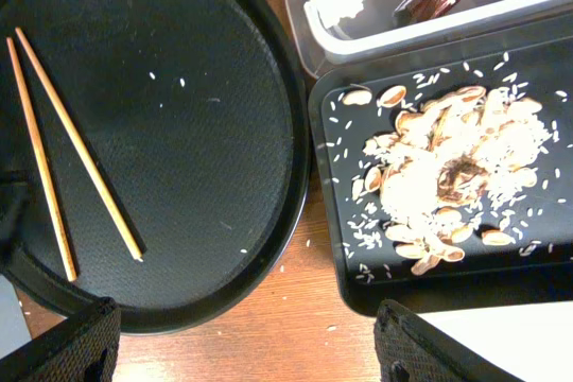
The TCP must translate sideways to align with the wooden chopstick seen at (70, 127), by 17 centimeters left.
Counting only the direction the gripper points, the wooden chopstick seen at (70, 127) is ahead of the jaw tips by 25 centimeters.
